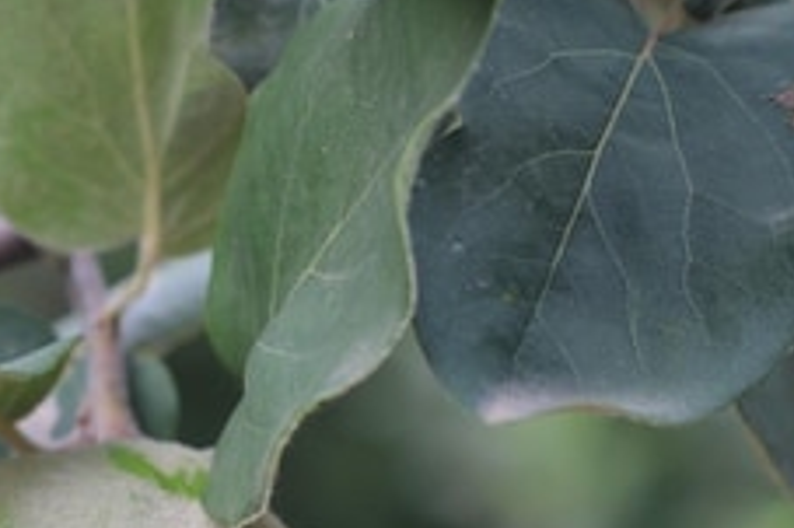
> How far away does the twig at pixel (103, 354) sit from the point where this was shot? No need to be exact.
50 centimetres.
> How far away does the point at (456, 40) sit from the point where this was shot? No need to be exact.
43 centimetres.
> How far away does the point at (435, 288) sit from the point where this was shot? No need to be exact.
44 centimetres.
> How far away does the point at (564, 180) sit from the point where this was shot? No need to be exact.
45 centimetres.
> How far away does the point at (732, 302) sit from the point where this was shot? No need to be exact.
45 centimetres.
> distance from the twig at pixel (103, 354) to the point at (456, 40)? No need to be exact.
9 centimetres.
